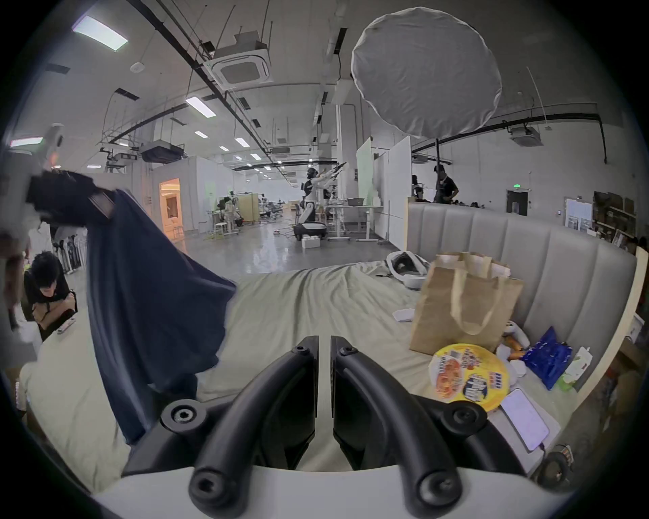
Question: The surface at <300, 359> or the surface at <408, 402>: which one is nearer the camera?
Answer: the surface at <408, 402>

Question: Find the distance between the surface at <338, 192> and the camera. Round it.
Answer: 5.7 m

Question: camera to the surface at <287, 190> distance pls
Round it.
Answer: 6.8 m

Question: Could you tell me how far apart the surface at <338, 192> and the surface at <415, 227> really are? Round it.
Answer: 5.1 m

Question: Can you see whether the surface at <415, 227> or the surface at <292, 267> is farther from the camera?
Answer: the surface at <292, 267>

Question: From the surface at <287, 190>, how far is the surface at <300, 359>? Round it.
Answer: 7.3 m

